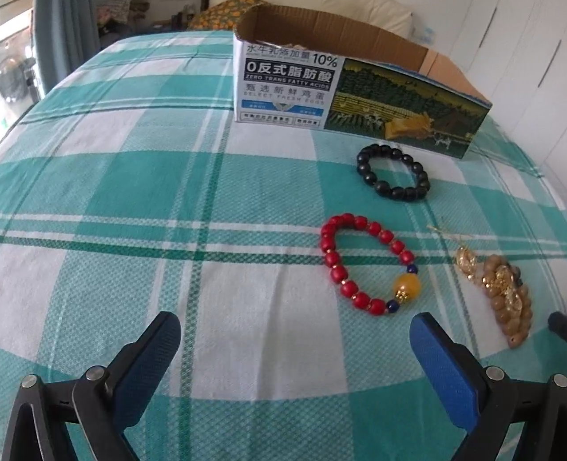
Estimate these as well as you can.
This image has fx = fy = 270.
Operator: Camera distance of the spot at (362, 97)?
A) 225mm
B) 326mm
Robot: A
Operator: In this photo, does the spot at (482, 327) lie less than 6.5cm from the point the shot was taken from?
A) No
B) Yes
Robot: A
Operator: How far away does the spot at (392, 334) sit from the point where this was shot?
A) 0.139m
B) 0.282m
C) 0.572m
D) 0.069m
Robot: A
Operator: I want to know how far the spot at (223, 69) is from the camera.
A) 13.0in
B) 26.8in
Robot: A
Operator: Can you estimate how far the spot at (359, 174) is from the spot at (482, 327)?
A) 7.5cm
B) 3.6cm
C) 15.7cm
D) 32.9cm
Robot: C
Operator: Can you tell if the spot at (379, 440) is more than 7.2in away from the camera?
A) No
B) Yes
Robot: A
